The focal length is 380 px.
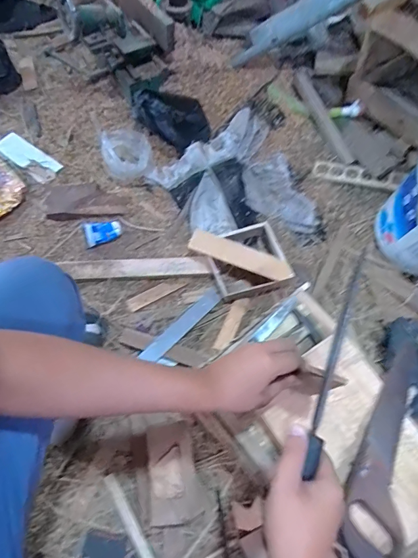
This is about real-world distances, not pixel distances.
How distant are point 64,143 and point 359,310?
999 millimetres

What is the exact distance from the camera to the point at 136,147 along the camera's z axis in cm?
112.0

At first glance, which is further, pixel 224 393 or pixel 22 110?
pixel 22 110

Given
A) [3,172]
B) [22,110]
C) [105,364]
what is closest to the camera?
[105,364]

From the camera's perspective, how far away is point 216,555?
712 mm

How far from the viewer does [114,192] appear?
1110 mm

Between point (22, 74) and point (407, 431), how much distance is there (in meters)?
1.552

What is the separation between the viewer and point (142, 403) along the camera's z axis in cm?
41.3

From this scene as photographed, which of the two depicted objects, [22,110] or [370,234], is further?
[22,110]

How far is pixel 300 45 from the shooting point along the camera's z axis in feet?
4.637

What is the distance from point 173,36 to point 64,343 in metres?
1.076

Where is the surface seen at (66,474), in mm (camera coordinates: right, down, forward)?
(-293, 403, 781)

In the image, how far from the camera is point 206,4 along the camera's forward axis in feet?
4.418

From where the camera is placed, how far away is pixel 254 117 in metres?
1.123

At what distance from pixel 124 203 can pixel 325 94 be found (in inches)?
31.58

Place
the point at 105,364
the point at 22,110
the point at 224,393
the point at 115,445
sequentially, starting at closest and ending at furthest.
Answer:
1. the point at 105,364
2. the point at 224,393
3. the point at 115,445
4. the point at 22,110

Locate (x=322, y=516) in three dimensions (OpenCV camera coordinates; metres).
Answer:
(0.109, 0.227, 0.364)

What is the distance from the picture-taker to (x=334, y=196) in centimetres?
115.3

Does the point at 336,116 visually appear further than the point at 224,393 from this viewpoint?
Yes

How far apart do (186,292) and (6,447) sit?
624 mm

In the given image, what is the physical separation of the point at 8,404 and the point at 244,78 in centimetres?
121.0

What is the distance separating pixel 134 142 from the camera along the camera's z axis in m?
1.127

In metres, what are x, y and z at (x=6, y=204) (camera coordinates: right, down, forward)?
(-0.569, -0.208, 1.065)
